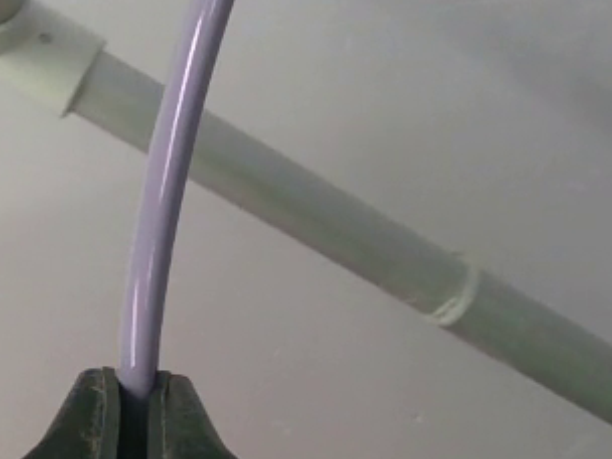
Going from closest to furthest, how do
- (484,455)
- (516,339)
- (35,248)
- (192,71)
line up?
1. (192,71)
2. (516,339)
3. (35,248)
4. (484,455)

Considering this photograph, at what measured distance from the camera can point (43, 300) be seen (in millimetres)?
553

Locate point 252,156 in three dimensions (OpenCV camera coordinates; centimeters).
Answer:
(-1.6, -2.1, 25.5)

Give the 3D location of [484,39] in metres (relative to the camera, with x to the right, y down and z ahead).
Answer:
(0.077, -0.084, 0.414)

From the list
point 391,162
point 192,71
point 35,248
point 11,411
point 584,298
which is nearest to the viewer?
point 192,71

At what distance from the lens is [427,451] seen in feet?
1.92

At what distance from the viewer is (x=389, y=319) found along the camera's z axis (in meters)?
0.52

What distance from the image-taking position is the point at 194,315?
54.3 centimetres

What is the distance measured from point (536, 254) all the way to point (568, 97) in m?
0.09

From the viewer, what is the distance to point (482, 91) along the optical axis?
16.92 inches

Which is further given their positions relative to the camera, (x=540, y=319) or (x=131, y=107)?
(x=540, y=319)

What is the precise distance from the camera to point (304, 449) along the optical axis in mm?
603

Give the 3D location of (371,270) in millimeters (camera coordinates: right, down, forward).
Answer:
(18, 12, 262)

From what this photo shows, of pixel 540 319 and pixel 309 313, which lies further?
pixel 309 313

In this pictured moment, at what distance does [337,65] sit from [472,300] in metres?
0.19

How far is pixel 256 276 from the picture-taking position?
0.52 meters

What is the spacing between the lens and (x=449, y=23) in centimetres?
41.1

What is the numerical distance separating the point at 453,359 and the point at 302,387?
3.83 inches

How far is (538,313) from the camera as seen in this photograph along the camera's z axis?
0.909 ft

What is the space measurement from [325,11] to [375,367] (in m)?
0.23

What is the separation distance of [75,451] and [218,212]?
39.6 cm

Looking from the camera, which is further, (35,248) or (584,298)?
(35,248)
